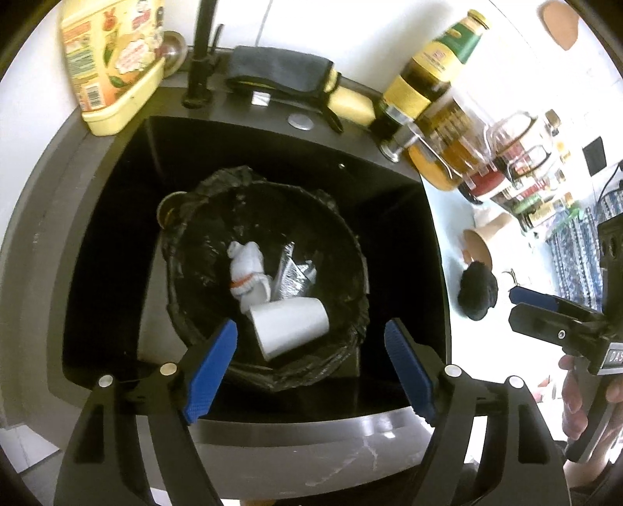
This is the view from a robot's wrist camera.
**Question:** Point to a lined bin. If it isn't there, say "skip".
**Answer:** <351, 249>

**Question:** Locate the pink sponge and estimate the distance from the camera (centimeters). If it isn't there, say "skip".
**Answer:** skip

